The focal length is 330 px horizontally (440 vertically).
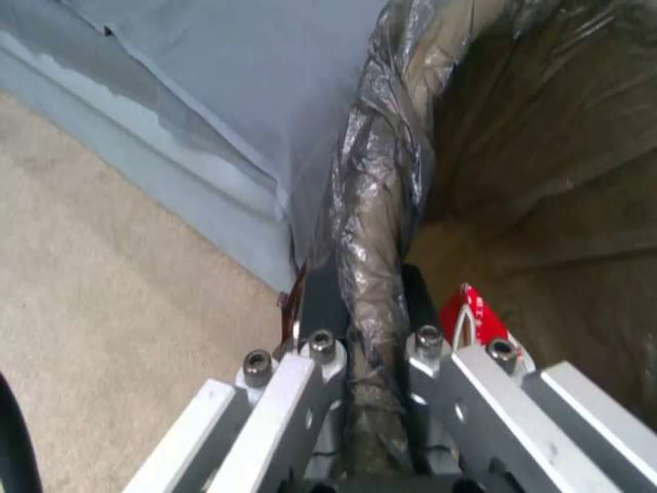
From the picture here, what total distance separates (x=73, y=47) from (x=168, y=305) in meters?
0.341

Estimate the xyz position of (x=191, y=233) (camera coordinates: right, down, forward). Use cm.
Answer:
(-28.3, -2.6, 69.1)

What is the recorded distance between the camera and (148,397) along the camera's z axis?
1.748 ft

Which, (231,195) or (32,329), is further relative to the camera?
(32,329)

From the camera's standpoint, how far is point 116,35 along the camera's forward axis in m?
0.427

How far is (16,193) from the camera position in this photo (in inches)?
28.63

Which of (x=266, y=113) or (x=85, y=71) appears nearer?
(x=266, y=113)

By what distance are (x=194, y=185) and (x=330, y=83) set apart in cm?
29.6

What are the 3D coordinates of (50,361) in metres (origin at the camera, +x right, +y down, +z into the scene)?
(-0.474, 0.143, 0.559)

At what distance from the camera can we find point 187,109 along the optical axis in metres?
0.404

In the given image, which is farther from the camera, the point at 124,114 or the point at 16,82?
the point at 16,82

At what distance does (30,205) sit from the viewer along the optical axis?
2.323ft

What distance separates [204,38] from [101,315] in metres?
0.433

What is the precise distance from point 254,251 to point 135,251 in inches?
11.02

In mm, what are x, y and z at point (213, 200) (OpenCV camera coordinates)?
(-189, -61, 547)

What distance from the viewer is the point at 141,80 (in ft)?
1.422

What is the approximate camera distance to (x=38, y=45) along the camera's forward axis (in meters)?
0.562

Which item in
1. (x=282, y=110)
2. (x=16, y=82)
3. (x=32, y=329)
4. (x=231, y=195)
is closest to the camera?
(x=282, y=110)

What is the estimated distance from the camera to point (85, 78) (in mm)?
531

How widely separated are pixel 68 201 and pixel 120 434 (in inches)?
17.11

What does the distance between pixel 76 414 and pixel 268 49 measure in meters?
0.513

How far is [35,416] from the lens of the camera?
0.517 meters

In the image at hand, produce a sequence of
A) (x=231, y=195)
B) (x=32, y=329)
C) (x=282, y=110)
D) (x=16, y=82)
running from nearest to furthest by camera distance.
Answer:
1. (x=282, y=110)
2. (x=231, y=195)
3. (x=32, y=329)
4. (x=16, y=82)
